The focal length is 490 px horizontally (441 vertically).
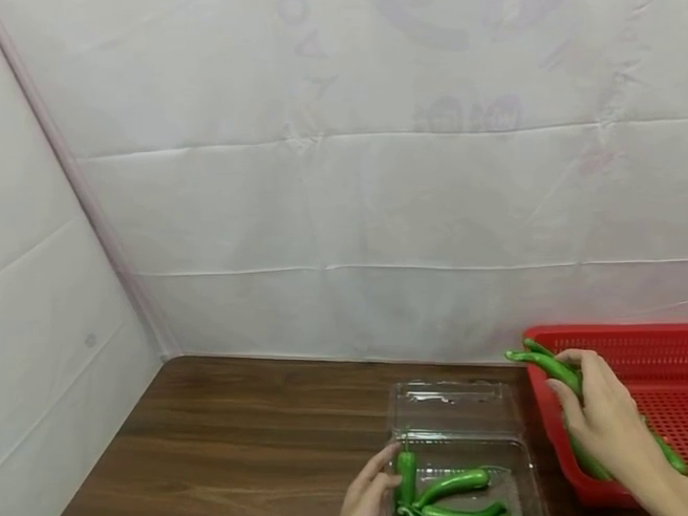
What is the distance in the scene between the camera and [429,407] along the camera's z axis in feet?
2.268

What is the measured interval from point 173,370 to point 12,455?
282 millimetres

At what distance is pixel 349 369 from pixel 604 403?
42.6 centimetres

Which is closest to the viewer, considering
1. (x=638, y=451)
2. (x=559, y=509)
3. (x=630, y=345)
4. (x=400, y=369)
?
(x=638, y=451)

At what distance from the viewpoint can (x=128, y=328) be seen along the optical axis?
74.2cm

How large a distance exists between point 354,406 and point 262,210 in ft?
1.123

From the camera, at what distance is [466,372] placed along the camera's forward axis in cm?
76.1

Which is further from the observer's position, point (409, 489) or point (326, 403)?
point (326, 403)

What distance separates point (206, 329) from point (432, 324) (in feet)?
1.157

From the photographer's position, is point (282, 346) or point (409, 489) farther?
point (282, 346)

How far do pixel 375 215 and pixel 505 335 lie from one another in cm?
29.0

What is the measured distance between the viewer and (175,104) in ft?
1.788

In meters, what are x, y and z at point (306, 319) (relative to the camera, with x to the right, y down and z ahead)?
(-0.055, 0.103, 0.746)

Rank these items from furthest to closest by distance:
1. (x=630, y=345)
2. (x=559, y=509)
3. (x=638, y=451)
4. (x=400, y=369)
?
(x=400, y=369), (x=630, y=345), (x=559, y=509), (x=638, y=451)

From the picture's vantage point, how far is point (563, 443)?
1.688 feet

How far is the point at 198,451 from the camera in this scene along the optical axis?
0.684 meters

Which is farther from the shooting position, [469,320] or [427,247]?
[469,320]

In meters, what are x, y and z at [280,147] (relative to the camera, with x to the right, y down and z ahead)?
(-0.072, -0.139, 0.572)

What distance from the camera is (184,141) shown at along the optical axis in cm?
57.5

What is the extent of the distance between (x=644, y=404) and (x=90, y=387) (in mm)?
756

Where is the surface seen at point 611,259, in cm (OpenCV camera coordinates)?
(34.3, 0.3, 60.7)

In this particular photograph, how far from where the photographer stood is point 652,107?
1.603 feet

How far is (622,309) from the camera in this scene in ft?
2.154
